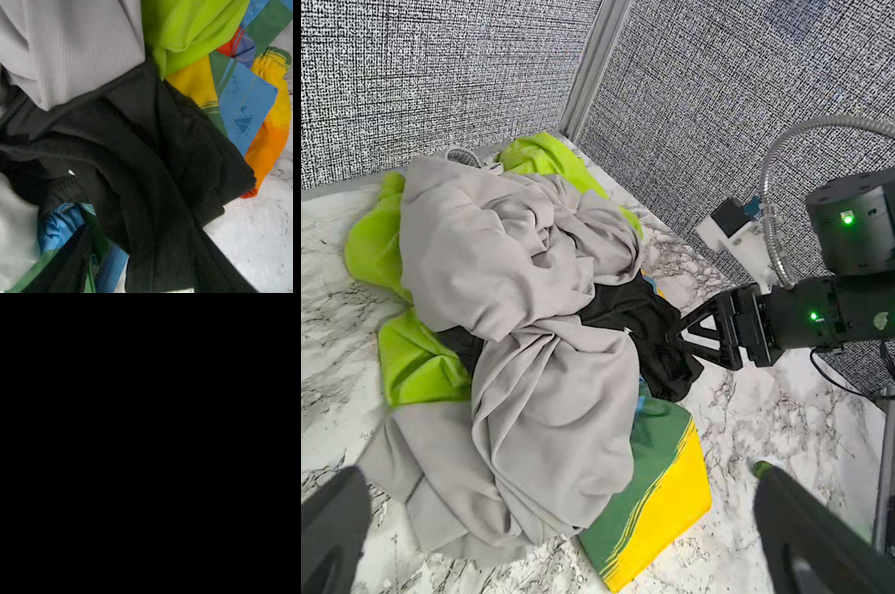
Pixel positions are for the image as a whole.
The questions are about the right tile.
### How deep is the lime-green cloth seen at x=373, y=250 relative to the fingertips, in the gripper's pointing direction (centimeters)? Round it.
Approximately 32 cm.

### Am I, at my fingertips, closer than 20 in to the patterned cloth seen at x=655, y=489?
Yes.

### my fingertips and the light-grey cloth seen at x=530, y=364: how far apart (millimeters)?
Approximately 232 mm.

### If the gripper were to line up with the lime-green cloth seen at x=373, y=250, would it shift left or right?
Left.

